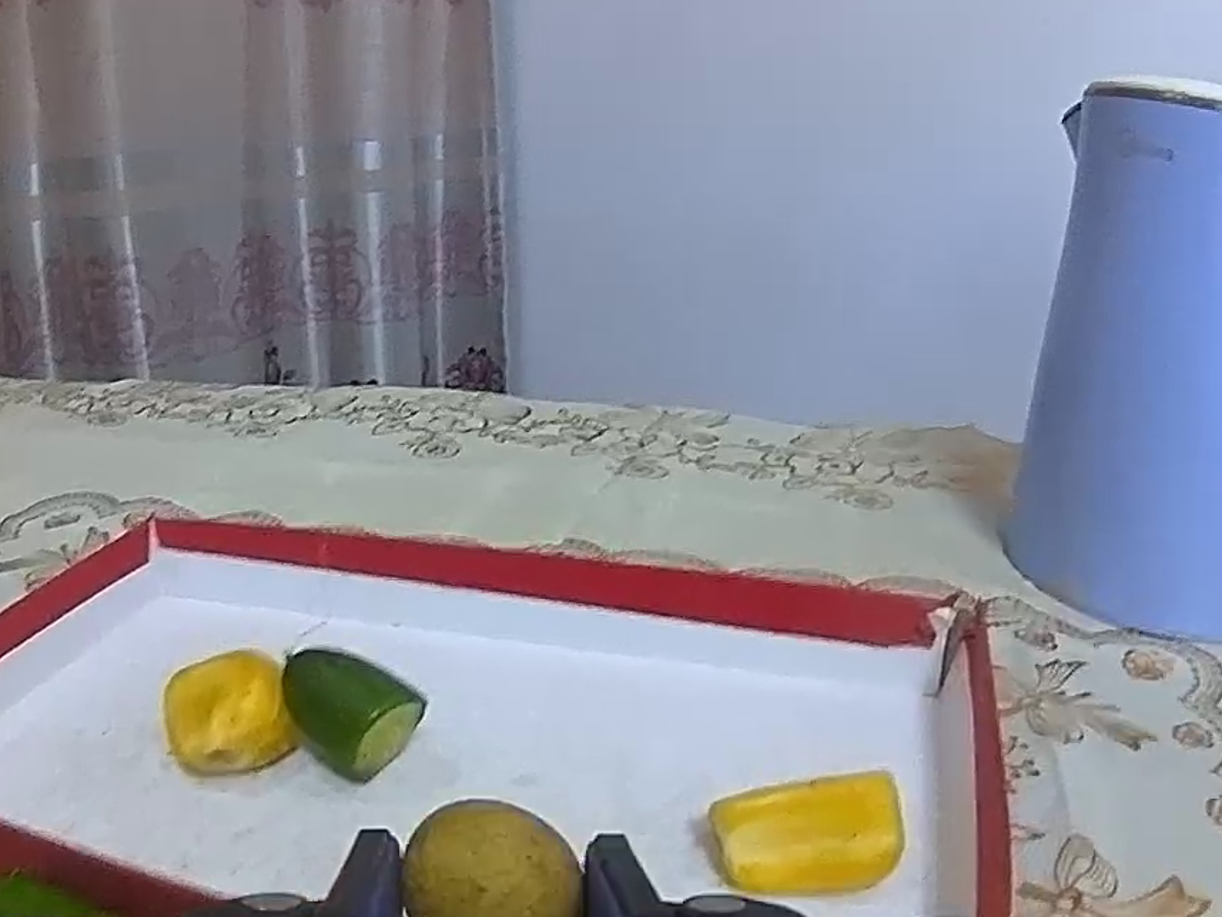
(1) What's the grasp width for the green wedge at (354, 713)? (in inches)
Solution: 1.7 in wide.
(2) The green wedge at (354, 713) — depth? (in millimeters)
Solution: 297 mm.
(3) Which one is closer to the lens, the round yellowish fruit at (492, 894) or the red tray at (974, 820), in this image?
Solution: Going with the round yellowish fruit.
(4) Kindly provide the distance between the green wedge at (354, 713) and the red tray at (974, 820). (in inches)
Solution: roughly 6.8 in
